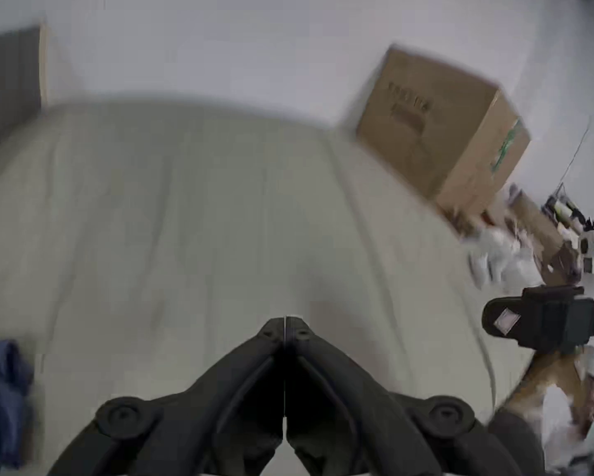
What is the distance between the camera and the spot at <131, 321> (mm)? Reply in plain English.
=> The distance between the lens and the spot at <131, 321> is 212 millimetres.
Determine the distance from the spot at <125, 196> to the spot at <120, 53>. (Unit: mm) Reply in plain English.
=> The straight-line distance between the spot at <125, 196> and the spot at <120, 53> is 735 millimetres.
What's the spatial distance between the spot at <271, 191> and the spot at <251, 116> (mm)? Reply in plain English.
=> The straight-line distance between the spot at <271, 191> and the spot at <251, 116> is 484 millimetres.
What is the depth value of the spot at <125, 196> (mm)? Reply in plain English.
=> The spot at <125, 196> is at a depth of 326 millimetres.
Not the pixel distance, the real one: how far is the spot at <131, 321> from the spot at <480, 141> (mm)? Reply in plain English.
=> From the spot at <131, 321> to the spot at <480, 141> it is 979 millimetres.
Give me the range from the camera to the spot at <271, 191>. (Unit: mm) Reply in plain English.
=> Along the camera's viewing axis, the spot at <271, 191> is 473 millimetres out.
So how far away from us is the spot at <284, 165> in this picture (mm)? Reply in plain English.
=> The camera sees the spot at <284, 165> at a depth of 576 millimetres.
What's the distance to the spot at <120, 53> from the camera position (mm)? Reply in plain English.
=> The spot at <120, 53> is at a depth of 513 millimetres.
